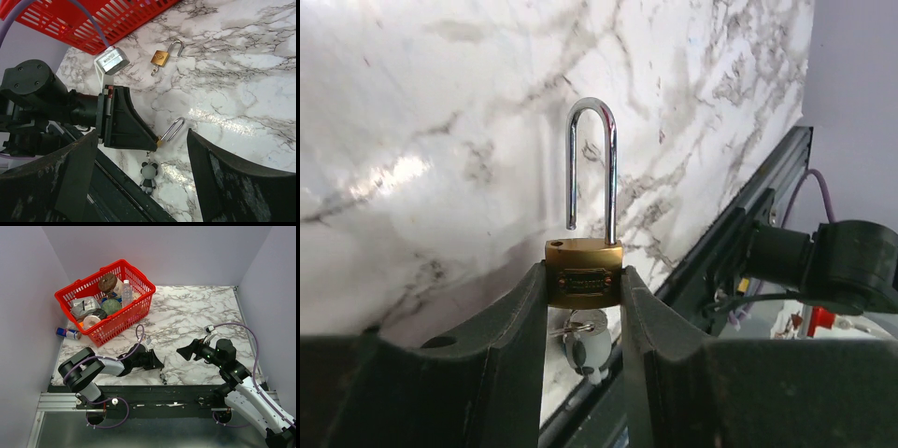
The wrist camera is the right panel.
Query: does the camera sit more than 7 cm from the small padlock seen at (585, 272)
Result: yes
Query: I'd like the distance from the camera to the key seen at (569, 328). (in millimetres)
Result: 179 mm
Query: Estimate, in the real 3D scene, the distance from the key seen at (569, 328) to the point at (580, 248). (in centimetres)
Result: 5.5 cm
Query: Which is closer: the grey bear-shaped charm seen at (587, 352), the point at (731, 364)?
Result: the point at (731, 364)
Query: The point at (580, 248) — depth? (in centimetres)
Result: 14.3 cm
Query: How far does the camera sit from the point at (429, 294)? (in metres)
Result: 0.124 m
